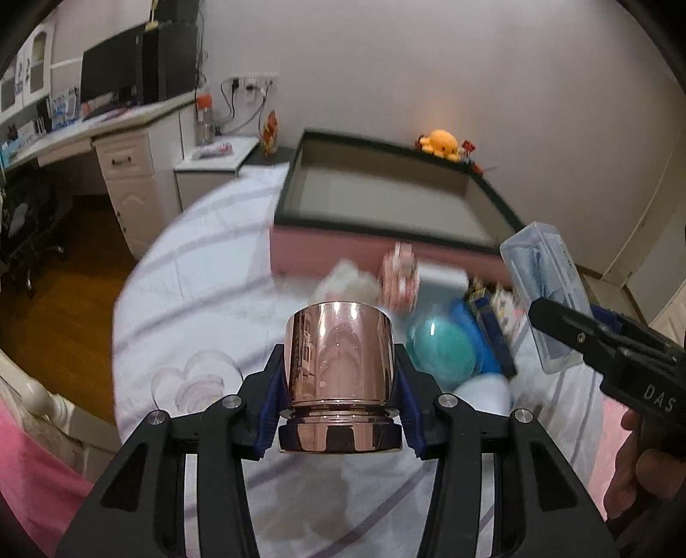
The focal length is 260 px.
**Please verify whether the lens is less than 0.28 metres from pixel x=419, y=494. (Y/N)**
Y

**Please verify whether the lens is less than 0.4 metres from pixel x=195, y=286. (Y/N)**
Y

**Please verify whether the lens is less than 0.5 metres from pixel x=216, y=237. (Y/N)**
Y

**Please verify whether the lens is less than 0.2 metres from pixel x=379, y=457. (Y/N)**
Y

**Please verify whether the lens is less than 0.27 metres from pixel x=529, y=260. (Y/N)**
Y

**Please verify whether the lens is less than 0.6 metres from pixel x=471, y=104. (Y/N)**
N

